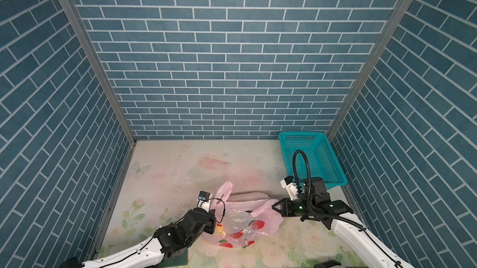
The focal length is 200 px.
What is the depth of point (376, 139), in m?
0.891
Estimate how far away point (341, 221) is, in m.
0.531
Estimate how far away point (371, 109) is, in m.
0.924
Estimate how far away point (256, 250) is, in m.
0.838
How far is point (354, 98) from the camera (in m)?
1.026
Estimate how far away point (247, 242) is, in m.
0.842
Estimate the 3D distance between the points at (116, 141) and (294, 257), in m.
1.039
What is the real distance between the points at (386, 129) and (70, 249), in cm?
131.4
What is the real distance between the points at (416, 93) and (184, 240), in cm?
90.9
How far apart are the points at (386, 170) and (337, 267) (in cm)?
46.2
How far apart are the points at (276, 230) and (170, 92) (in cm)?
80.7
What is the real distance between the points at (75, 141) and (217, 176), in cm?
63.1
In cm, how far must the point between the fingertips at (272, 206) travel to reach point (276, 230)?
9.0
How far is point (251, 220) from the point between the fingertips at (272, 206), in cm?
10.6
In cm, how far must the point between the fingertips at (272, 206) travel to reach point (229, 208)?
17.1
